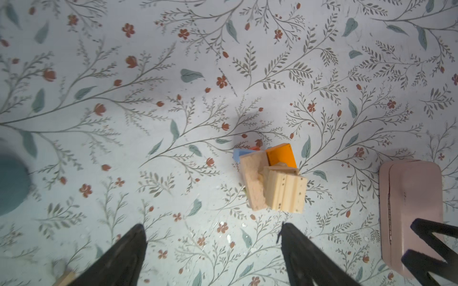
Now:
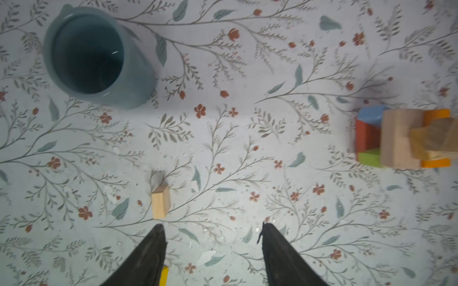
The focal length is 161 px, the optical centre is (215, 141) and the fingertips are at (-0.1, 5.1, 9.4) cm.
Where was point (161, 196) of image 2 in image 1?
out of view
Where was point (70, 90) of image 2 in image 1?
out of view
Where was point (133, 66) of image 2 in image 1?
out of view
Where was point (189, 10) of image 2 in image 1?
[47, 98]
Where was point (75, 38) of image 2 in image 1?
out of view
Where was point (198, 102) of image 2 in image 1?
[82, 183]
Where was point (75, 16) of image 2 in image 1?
out of view
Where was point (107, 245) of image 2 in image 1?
out of view
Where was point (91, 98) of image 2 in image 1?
out of view
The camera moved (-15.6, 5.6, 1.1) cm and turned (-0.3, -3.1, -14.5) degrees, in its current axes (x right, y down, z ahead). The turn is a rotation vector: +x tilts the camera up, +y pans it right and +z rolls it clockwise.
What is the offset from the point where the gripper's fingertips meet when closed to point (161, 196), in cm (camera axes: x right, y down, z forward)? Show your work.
In image 1: out of view, so can't triangulate
Estimated depth ≈ 19.6 cm
Right of the camera ≈ -6.6 cm
Down from the camera ≈ 6.3 cm
From the fingertips = (right, down, depth) - fingertips = (-6.6, 6.3, 19.6) - (-0.1, 5.1, 9.4) = (-6.5, 1.2, 10.2) cm
If I closed now, would that point be between the fingertips? no
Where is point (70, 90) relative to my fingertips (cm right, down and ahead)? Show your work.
In image 1: out of view, so can't triangulate
Estimated depth ≈ 14.5 cm
Right of the camera ≈ -13.1 cm
Down from the camera ≈ -4.4 cm
From the fingertips = (right, down, depth) - fingertips = (-13.1, -4.4, 14.5) - (-0.1, 5.1, 9.4) = (-13.0, -9.5, 5.1) cm
If I closed now, would that point be between the fingertips? no
